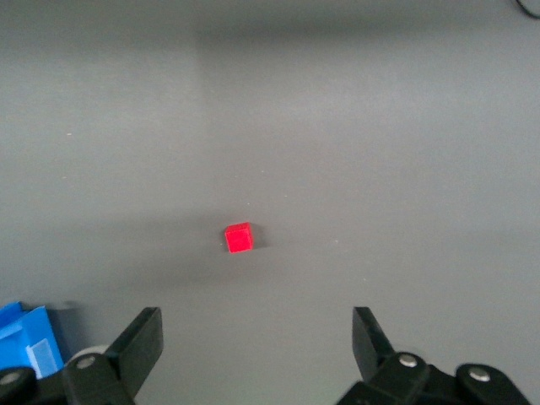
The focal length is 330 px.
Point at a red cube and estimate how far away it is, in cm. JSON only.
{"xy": [239, 235], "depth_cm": 50.5}
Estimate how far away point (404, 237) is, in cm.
54.6
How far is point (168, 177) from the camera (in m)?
0.520
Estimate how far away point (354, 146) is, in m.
0.513
